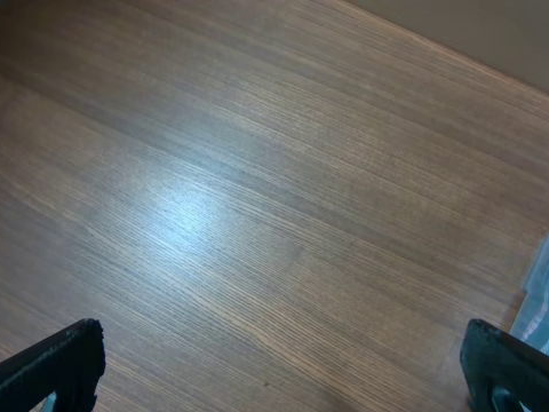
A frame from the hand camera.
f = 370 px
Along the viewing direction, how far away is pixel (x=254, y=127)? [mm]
around 405 mm
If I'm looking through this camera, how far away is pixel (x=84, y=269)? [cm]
around 37.2 cm
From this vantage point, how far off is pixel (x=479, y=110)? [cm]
around 39.9 cm
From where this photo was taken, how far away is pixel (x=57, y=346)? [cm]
around 7.9 cm
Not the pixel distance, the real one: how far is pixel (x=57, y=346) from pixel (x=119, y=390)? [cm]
around 31.3 cm
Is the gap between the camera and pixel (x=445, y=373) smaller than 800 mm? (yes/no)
yes
